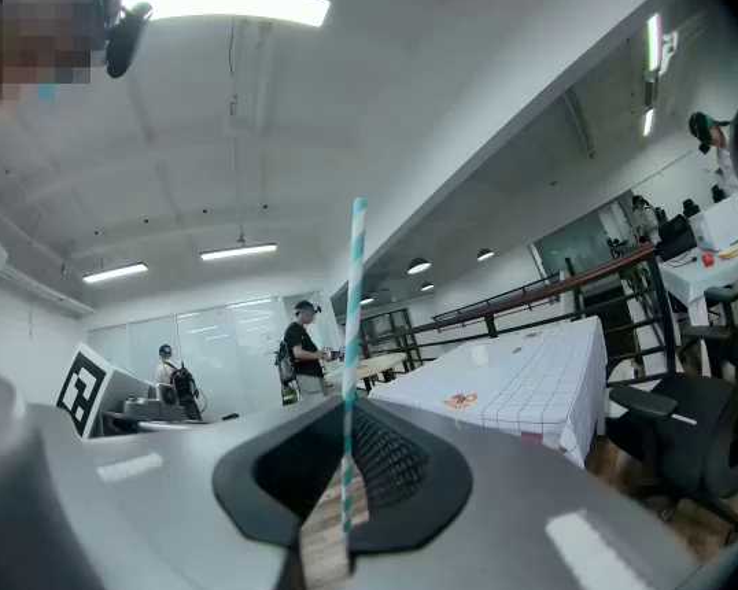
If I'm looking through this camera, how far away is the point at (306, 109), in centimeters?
193.8 cm
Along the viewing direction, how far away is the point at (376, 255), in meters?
3.000 m
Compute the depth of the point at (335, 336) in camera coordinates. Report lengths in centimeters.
432.7 cm
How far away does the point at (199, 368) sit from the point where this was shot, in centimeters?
296.9 cm
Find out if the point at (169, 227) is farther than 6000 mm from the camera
No
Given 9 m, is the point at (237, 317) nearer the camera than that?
Yes
